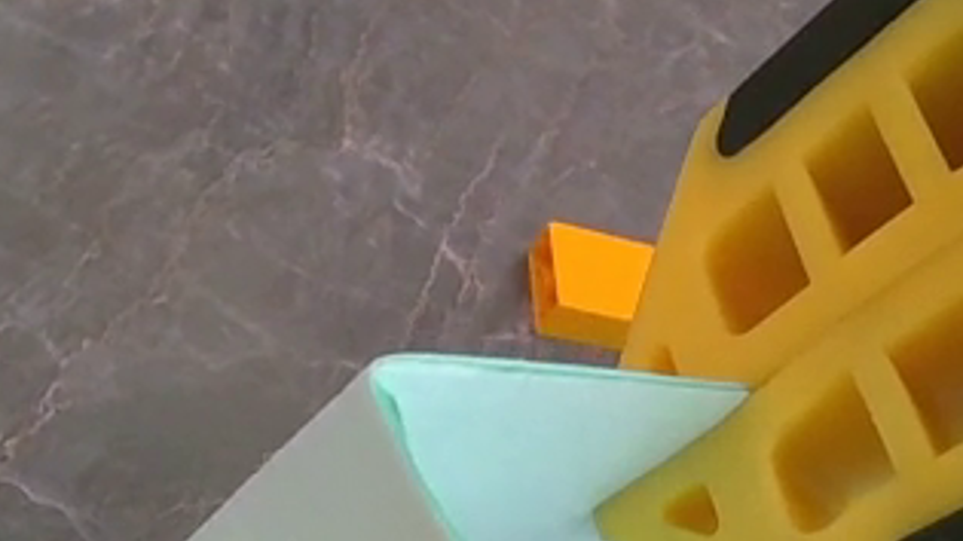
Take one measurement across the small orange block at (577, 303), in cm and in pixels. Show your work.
True span ≈ 3.4 cm
Edges: (568, 341), (595, 235)
Apparent span = √((595 - 568)² + (341 - 235)²) = 109 px
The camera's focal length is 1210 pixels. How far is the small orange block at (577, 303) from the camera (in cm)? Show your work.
Depth = focal length × true span / apparent span = 1210 × 3.4 / 109 = 37.7 cm
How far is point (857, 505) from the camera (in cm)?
9.6
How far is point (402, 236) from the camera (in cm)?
34.7
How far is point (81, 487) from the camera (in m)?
0.26
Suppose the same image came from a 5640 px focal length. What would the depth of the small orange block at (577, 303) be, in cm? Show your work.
Depth = focal length × true span / apparent span = 5640 × 3.4 / 109 = 175.9 cm
